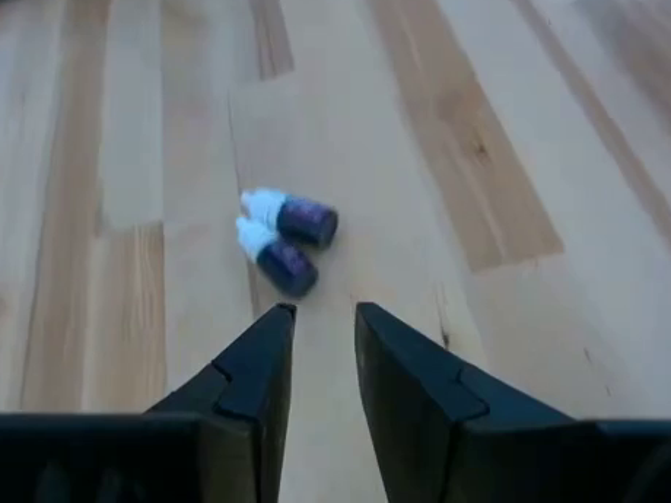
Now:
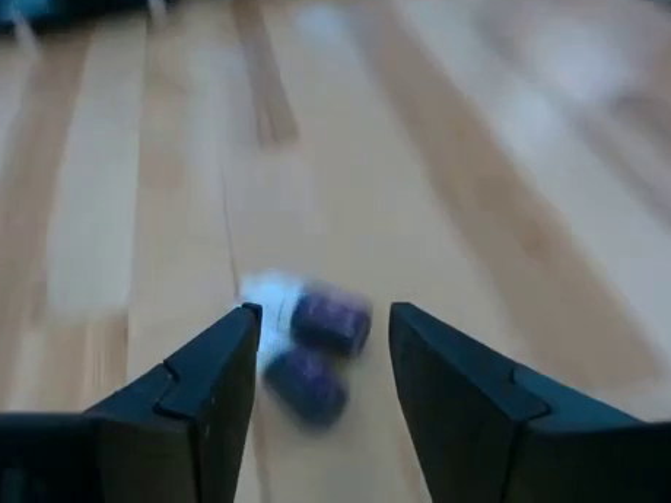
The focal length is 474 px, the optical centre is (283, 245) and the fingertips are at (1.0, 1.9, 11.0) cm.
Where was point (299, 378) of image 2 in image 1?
[279, 264]
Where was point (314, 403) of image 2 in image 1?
[289, 281]
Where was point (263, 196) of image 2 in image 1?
[262, 122]
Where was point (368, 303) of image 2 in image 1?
[334, 210]
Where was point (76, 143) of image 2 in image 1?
[111, 82]
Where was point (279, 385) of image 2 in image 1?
[265, 266]
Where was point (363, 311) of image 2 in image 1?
[331, 215]
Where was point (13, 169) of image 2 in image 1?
[65, 109]
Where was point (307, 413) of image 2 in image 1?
[285, 288]
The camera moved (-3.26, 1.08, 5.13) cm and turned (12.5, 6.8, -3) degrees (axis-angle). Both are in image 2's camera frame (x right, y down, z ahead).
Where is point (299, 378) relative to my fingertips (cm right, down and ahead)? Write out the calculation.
Match in image 1: (279, 264)
Lens distortion: small
Corrected for the turn = (279, 264) rotated by (-12.5, -6.8, 3) degrees = (217, 369)
Disparity in x = 217 - 299 = -82 px
Pixels from centre = 217 - 283 = -66 px
Depth = (focal length * move right - pixels from centre * move ahead) / disparity = (474 * (-3.26) - (-66) * 5.13) / (-82) = (-1545.24 - (-338.58)) / (-82) = -1206.66 / (-82) = 14.7 cm
Right of the camera = (x - centre x) * depth / focal length = (299 - 283) * 14.7 / 474 = 0.5 cm
Down from the camera = (y - centre y) * depth / focal length = (378 - 245) * 14.7 / 474 = 4.1 cm
From the fingertips = (right, down, depth) - fingertips = (0.5, 4.1, 14.7) - (1.0, 1.9, 11.0) = (-0.5, 2.2, 3.7) cm
If I closed now, would that point be between the fingertips? no
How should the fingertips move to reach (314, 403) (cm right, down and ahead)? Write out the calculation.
Match in image 1: (289, 281)
Lens distortion: small
Corrected for the turn = (289, 281) rotated by (-12.5, -6.8, 3) degrees = (227, 388)
Disparity in x = 227 - 314 = -87 px
Pixels from centre = 227 - 283 = -56 px
Depth = (focal length * move right - pixels from centre * move ahead) / disparity = (474 * (-3.26) - (-56) * 5.13) / (-87) = (-1545.24 - (-287.28)) / (-87) = -1257.96 / (-87) = 14.5 cm
Right of the camera = (x - centre x) * depth / focal length = (314 - 283) * 14.5 / 474 = 0.9 cm
Down from the camera = (y - centre y) * depth / focal length = (403 - 245) * 14.5 / 474 = 4.8 cm
From the fingertips = (right, down, depth) - fingertips = (0.9, 4.8, 14.5) - (1.0, 1.9, 11.0) = (-0.1, 2.9, 3.5) cm
If I closed now, would that point be between the fingertips? no
